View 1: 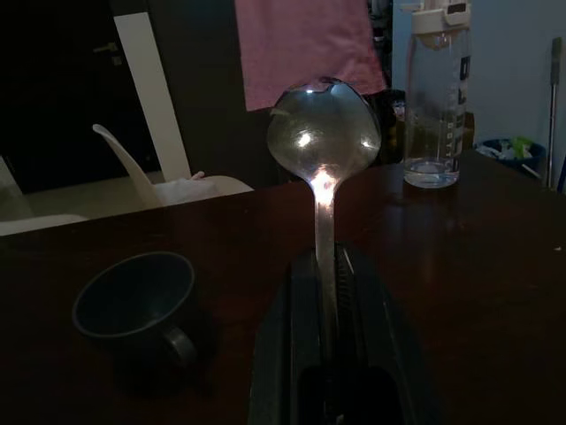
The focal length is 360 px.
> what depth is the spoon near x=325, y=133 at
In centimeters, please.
11.9 centimeters.
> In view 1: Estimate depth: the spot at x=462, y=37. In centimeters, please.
39.9 centimeters.
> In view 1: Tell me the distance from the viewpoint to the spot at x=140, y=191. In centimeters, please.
99.2 centimeters.
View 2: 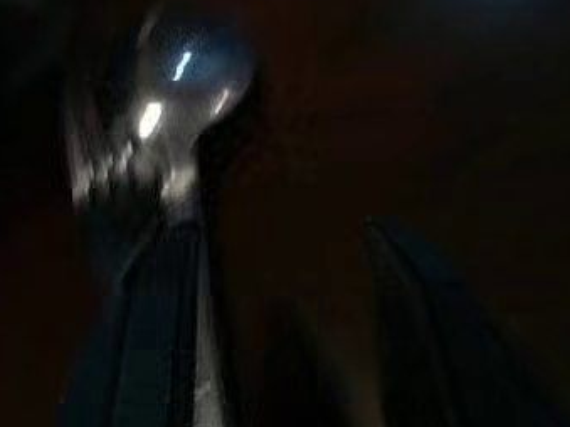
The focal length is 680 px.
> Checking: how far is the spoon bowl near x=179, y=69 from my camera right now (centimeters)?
15.0 centimeters.
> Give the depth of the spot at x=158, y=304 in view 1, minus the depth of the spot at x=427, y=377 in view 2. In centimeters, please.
24.1 centimeters.
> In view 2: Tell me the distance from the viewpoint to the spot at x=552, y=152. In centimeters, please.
13.5 centimeters.
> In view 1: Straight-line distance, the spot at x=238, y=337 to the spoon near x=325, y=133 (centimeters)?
22.5 centimeters.
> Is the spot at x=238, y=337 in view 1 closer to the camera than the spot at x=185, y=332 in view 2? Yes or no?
No.
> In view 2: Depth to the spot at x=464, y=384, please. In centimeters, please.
7.9 centimeters.
